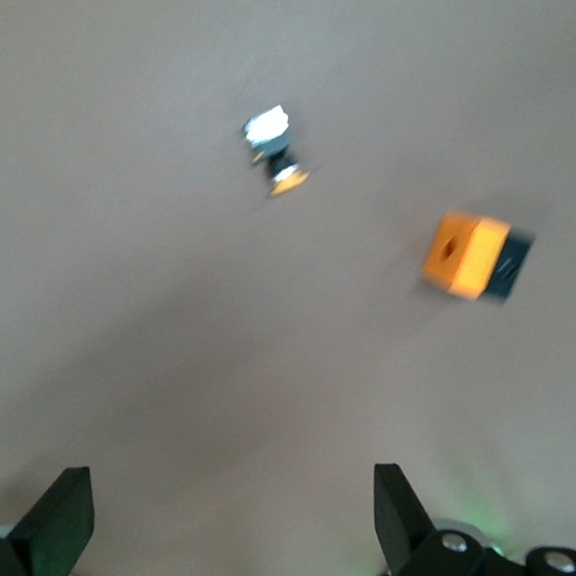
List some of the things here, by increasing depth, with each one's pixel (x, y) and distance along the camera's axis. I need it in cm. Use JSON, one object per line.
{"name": "small toy figure", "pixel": [267, 135], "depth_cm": 46.4}
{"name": "orange and black block", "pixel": [471, 256], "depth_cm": 47.6}

